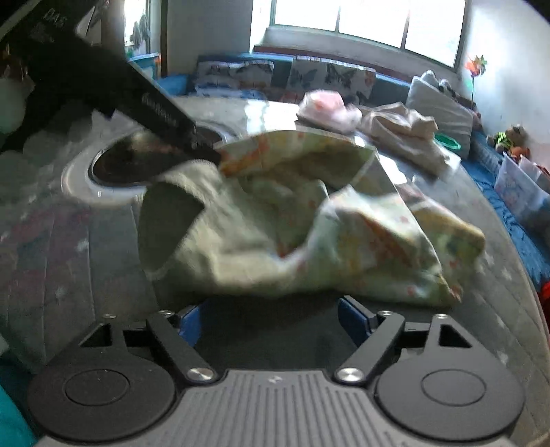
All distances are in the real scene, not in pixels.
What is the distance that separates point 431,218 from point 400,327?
225 millimetres

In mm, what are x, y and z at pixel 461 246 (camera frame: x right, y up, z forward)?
(185, -7, 205)

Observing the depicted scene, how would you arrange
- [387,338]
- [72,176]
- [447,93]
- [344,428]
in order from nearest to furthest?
[344,428], [387,338], [72,176], [447,93]

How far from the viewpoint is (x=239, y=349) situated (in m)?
0.16

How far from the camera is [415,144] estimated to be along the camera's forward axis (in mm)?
431

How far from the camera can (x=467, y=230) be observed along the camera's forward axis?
20.3cm

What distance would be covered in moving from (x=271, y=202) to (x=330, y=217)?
0.06 meters

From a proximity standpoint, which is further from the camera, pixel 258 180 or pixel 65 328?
pixel 258 180

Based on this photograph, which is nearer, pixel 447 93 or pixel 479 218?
pixel 479 218

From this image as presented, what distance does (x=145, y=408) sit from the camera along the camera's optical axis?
1.58 inches

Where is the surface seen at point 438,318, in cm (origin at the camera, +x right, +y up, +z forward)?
(6.2, -3.0, 7.9)

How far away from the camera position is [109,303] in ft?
0.56

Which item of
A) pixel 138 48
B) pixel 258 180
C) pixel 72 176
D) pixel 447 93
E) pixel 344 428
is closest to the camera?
pixel 344 428

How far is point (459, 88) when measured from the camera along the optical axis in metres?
1.78

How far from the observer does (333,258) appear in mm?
182

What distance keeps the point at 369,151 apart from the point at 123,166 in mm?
351

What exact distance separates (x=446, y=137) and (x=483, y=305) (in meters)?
1.71

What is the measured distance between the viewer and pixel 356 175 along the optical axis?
281 millimetres

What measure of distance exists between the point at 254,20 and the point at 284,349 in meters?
2.32

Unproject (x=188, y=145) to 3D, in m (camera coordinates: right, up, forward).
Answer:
(-0.054, 0.058, 0.145)

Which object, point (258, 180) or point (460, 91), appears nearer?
point (258, 180)

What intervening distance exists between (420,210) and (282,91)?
176.4 cm

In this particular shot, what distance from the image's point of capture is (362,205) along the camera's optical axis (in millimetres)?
221
